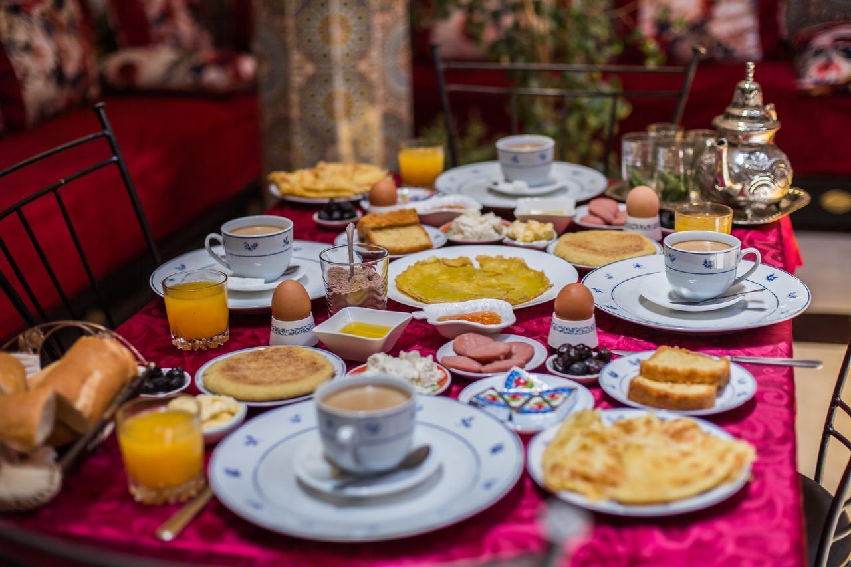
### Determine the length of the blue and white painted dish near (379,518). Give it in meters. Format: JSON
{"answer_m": 0.28}

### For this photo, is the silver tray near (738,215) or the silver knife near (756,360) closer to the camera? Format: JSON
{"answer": "silver knife"}

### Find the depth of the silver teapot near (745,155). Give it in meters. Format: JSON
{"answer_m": 1.82}

